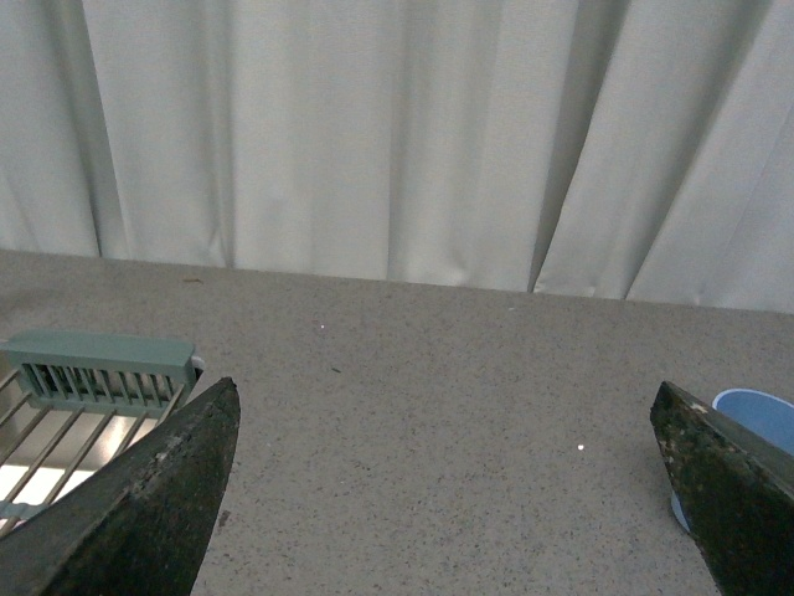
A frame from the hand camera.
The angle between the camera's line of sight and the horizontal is 33°.
